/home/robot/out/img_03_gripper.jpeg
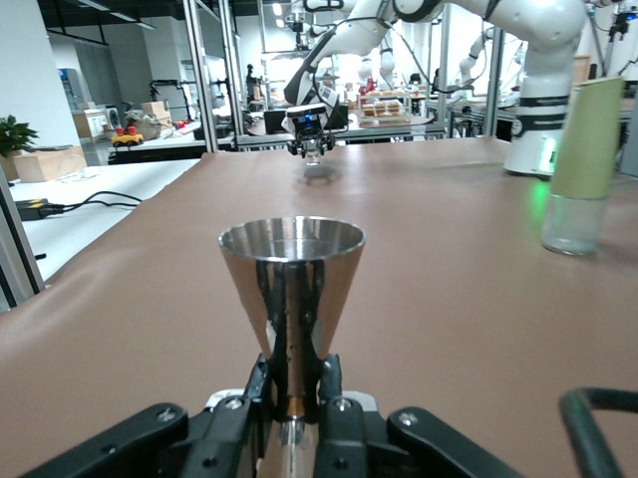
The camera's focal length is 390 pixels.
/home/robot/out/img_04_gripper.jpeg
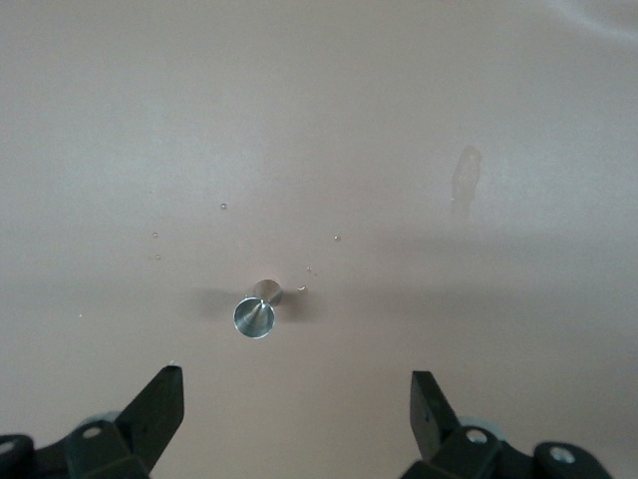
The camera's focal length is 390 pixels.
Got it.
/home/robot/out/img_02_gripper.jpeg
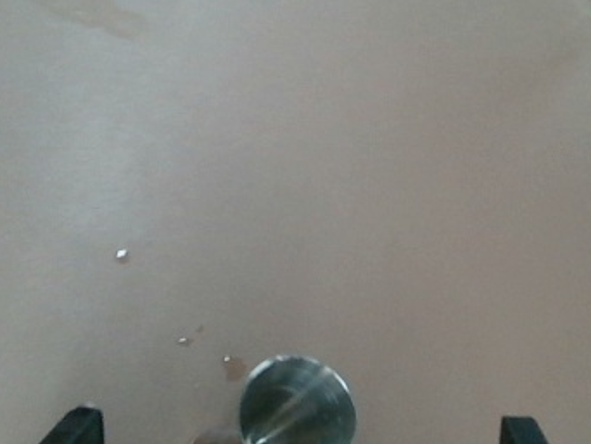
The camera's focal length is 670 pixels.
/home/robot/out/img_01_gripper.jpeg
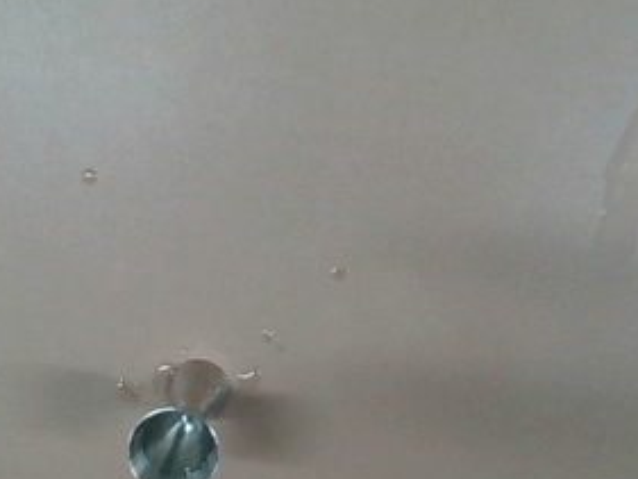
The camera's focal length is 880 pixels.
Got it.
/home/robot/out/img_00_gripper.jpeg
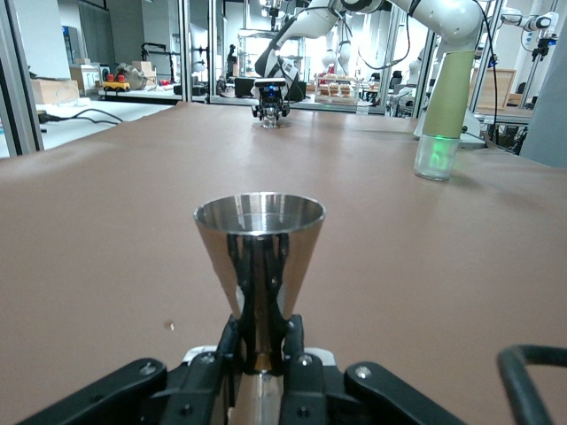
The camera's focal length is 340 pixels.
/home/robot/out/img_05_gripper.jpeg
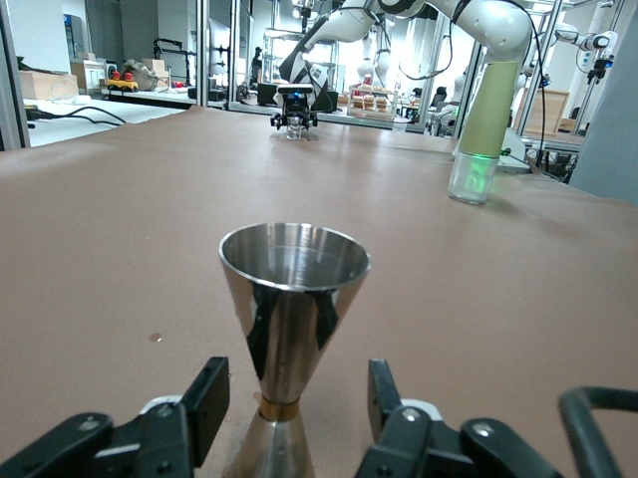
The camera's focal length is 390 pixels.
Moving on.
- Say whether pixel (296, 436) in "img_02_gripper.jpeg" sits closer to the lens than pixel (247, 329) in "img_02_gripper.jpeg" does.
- Yes.
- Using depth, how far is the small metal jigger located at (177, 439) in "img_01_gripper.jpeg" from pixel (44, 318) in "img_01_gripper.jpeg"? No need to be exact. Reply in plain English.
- 15 centimeters
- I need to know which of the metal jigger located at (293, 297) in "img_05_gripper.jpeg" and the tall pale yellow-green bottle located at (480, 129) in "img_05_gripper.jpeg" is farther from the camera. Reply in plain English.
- Farther: the tall pale yellow-green bottle
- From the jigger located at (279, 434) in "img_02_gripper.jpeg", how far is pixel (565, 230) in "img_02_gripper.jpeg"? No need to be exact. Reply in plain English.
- The distance is about 34 centimeters.
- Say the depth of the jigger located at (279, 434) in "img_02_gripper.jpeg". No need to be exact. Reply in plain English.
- Somewhere near 26 centimeters.
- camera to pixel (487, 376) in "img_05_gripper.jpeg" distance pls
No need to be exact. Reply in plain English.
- About 26 centimeters from the camera.
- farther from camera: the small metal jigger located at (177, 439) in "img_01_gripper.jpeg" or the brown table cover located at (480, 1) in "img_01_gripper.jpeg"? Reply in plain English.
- The farther one is the brown table cover.
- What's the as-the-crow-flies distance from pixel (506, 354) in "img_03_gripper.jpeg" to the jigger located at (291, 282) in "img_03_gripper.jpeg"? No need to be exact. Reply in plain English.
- Around 33 centimeters, point to point.
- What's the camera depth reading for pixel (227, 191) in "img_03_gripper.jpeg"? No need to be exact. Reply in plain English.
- Roughly 103 centimeters from the viewpoint.
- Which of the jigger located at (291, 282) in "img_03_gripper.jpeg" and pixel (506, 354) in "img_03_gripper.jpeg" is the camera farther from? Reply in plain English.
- Pixel (506, 354) in "img_03_gripper.jpeg" is the more distant one.
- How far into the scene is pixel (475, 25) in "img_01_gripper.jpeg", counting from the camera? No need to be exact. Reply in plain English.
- Pixel (475, 25) in "img_01_gripper.jpeg" sits about 55 centimeters away.
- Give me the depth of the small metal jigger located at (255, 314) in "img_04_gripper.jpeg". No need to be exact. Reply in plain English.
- Looks like 45 centimeters.
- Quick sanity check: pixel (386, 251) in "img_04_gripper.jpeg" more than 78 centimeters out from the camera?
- No.
